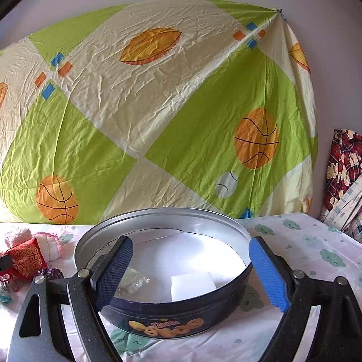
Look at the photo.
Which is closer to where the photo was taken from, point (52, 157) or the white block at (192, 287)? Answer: The white block at (192, 287), by the look of it.
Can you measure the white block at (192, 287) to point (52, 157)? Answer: That's roughly 41.8 cm.
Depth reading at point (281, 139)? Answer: I'd estimate 40.7 cm.
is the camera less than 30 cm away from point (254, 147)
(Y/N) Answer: N
